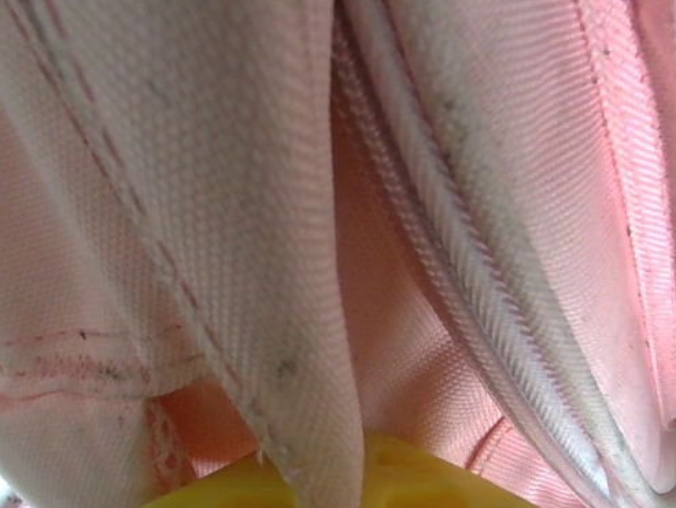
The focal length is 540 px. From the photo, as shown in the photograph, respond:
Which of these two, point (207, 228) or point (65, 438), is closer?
point (207, 228)

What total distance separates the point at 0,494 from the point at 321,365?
0.101 m

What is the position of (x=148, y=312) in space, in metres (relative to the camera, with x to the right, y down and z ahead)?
(-0.026, 0.008, 0.073)

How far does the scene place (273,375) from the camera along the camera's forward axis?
0.218 ft

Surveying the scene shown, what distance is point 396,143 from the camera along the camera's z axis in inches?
2.80

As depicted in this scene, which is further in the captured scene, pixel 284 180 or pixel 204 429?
pixel 204 429

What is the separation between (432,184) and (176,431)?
2.26 inches

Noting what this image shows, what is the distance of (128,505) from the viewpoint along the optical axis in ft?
0.286

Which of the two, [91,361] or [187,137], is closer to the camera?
[187,137]

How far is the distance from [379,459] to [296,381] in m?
0.022

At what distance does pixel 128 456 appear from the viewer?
8.5 cm

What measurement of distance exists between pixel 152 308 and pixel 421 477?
0.043 meters

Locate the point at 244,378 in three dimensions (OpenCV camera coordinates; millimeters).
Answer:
(-12, 15, 67)

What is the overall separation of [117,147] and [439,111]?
3.9 cm

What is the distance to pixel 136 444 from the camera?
8.5 cm

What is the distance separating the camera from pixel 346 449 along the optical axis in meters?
0.070

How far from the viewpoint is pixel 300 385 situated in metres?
0.067

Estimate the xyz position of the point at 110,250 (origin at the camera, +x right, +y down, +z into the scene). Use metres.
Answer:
(-0.030, 0.000, 0.070)

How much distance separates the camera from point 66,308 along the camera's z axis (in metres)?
0.082

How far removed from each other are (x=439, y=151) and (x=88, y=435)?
0.069 m

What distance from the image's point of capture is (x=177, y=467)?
88 millimetres
